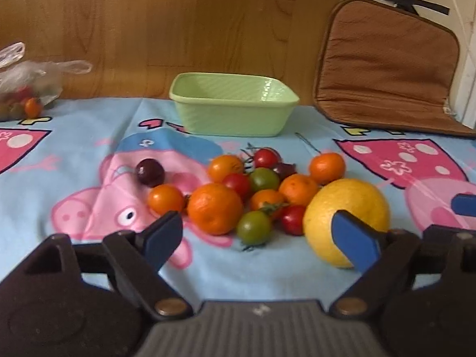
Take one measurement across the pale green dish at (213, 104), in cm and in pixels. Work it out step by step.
Real span ≈ 15.2 cm
Edges: (174, 102), (293, 108)
Span in pixels = √((293 - 174)² + (108 - 102)²) = 119 px
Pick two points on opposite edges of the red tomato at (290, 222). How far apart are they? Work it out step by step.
Real span ≈ 2.4 cm
Edges: (290, 234), (292, 205)
Span in pixels = √((292 - 290)² + (234 - 205)²) = 29 px
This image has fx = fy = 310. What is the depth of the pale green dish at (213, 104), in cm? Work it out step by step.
Distance = focal length × real span / span in pixels = 310 × 15.2 / 119 = 39.6 cm
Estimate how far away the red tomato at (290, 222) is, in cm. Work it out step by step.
Distance = focal length × real span / span in pixels = 310 × 2.4 / 29 = 25.7 cm
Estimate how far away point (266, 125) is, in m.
0.403
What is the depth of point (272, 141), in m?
0.407
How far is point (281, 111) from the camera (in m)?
0.394
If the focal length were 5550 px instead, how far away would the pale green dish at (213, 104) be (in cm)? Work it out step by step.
Distance = focal length × real span / span in pixels = 5550 × 15.2 / 119 = 708.9 cm
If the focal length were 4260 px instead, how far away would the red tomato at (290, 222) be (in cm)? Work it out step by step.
Distance = focal length × real span / span in pixels = 4260 × 2.4 / 29 = 352.6 cm
